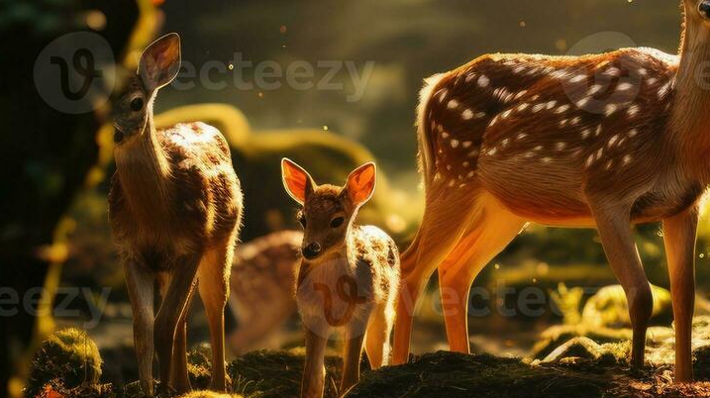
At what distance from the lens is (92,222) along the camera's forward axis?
103 ft

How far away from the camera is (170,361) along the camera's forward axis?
47.5ft

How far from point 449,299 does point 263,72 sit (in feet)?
119

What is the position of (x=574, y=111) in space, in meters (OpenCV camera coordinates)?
(1.26, -0.50, 15.79)

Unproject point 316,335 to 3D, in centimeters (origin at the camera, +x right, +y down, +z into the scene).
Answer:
(-21, 74, 1512)

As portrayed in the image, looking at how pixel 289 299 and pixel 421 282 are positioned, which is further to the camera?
pixel 289 299

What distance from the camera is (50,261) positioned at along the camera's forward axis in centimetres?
819

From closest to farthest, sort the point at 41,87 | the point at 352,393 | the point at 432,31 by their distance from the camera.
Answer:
the point at 41,87 → the point at 352,393 → the point at 432,31

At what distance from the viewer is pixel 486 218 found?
1733 cm

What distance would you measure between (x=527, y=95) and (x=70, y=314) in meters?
9.89

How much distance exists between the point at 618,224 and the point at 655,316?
7.95 m

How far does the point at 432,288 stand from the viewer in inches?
1226

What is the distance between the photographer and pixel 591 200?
15.2 meters

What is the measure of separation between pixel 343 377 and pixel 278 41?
40.3 m

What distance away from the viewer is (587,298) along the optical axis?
89.9ft

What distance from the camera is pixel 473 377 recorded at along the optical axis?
46.2 ft

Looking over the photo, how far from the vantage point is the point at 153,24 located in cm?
876

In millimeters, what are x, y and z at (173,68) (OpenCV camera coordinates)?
(-989, -713, 15158)

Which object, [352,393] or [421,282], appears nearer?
[352,393]

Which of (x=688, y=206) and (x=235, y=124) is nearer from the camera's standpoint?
(x=688, y=206)

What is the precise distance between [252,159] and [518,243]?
3.37 meters

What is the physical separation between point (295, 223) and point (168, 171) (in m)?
17.4

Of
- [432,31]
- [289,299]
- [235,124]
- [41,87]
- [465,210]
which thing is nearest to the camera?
[41,87]
